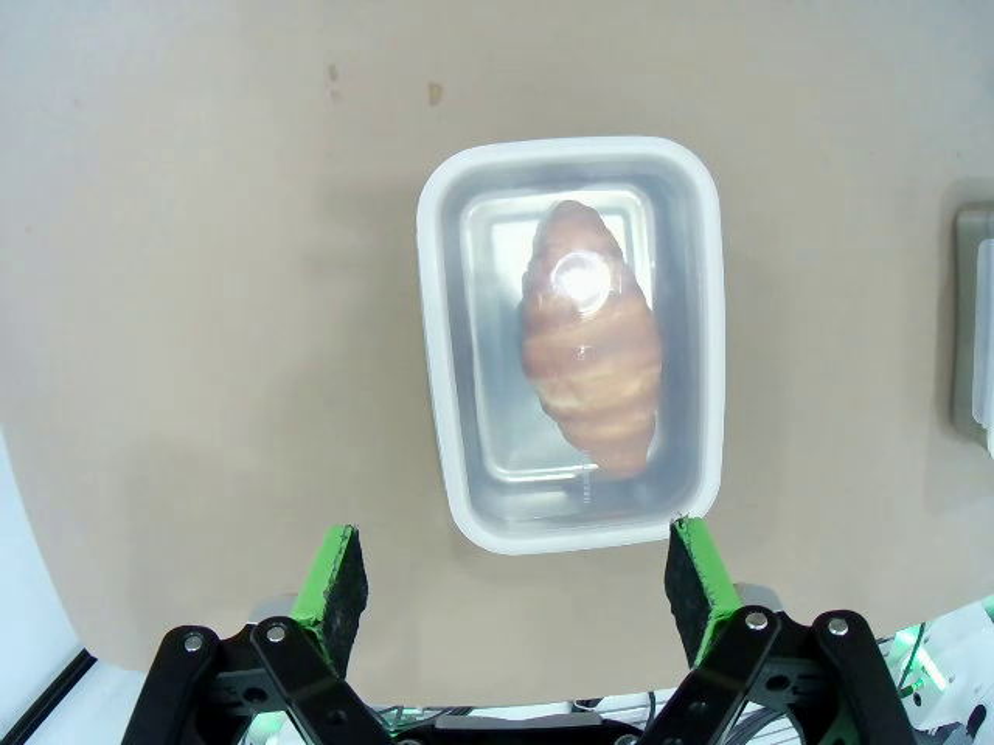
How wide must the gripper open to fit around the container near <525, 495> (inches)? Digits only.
5.4

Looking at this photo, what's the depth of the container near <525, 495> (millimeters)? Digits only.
327

